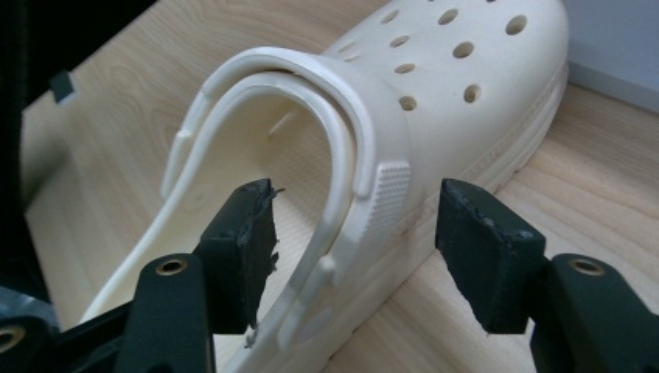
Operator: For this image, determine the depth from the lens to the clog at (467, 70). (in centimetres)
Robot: 13.0 cm
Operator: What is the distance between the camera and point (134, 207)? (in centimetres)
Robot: 23.1 cm
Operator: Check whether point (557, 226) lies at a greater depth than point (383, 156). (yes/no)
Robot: yes
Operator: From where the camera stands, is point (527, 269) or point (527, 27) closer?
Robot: point (527, 269)
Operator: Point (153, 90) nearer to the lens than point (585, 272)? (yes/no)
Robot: no
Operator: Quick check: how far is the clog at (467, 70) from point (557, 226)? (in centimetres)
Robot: 8.1 cm
